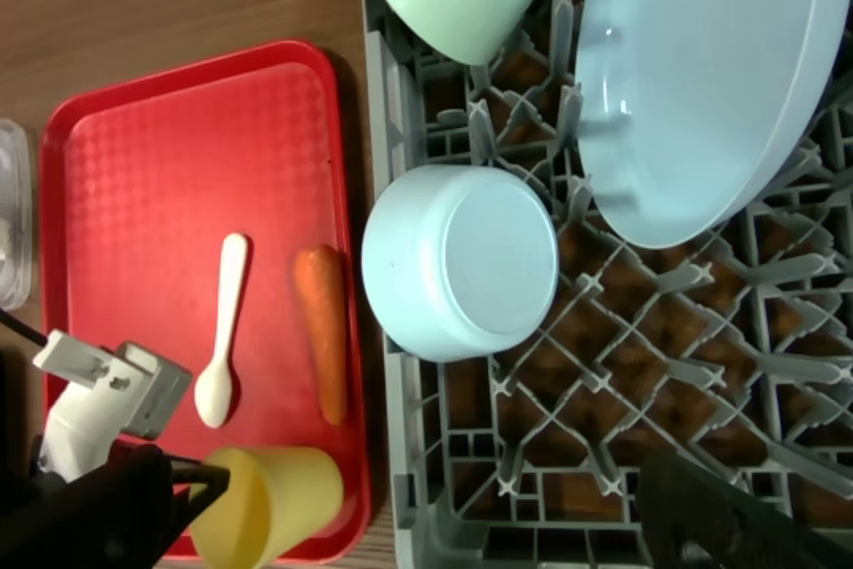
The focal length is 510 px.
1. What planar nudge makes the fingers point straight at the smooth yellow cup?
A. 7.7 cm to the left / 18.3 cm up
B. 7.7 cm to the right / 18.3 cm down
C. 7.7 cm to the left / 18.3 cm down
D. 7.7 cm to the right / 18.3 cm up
C
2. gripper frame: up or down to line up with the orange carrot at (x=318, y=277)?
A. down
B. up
A
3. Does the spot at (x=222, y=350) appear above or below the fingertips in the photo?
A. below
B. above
B
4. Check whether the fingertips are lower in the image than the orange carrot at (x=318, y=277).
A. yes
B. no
A
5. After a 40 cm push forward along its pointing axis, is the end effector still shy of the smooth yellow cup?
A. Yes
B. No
B
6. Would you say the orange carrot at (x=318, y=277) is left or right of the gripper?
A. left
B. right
A
